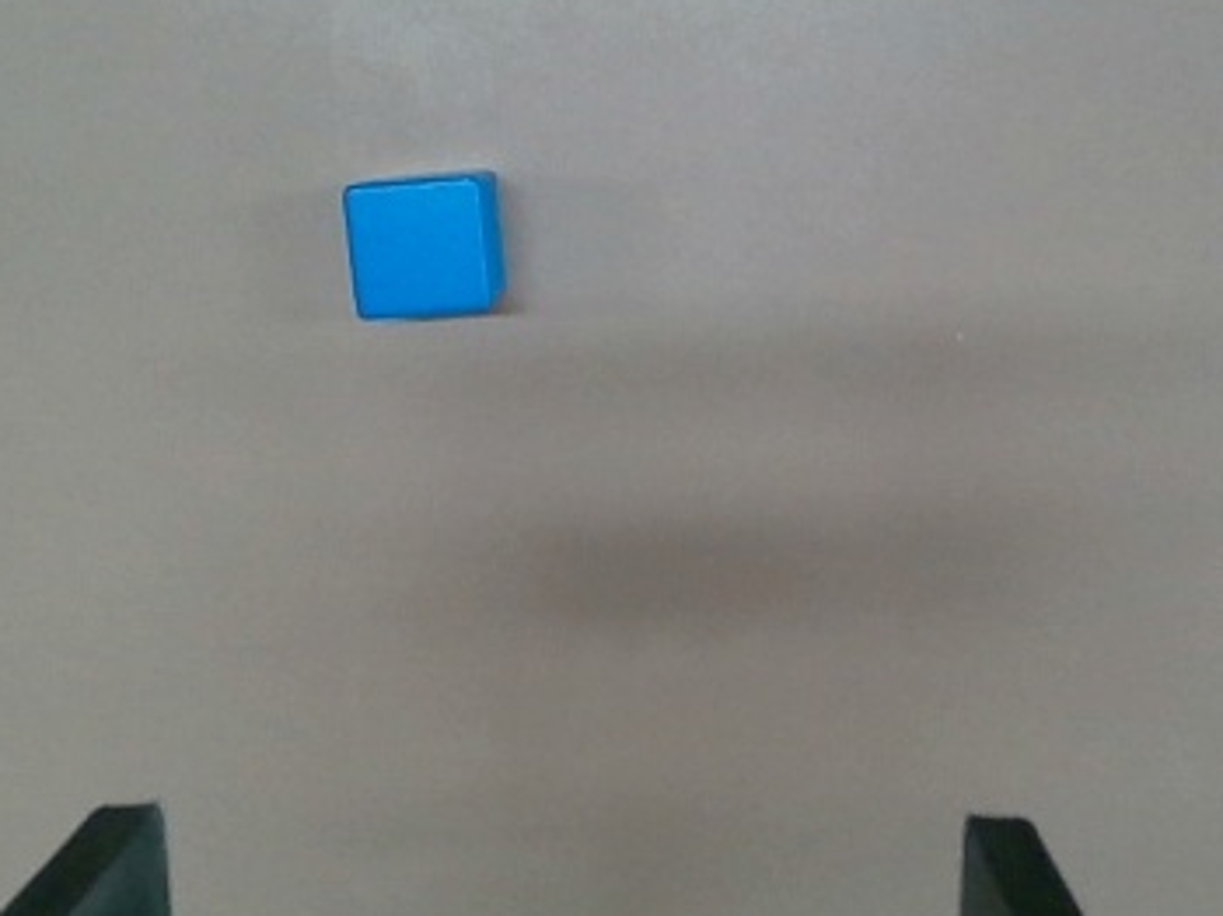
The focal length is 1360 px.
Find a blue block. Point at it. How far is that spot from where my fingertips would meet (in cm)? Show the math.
Where the fingertips would meet: pixel (577, 844), depth: about 16.4 cm
Blue block: pixel (421, 232), depth: about 48.9 cm
Forward = object depth - fingertip depth = 48.9 - 16.4 = 32.5 cm
Right of the fingertips: about -7.8 cm
Down from the fingertips: about -10.3 cm
Total distance = sqrt(forward^2 + right^2 + down^2) = sqrt(32.5^2 + (-7.8)^2 + (-10.3)^2) = 35.0 cm
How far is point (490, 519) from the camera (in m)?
0.560
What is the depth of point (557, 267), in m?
0.540
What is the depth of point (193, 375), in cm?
55.0
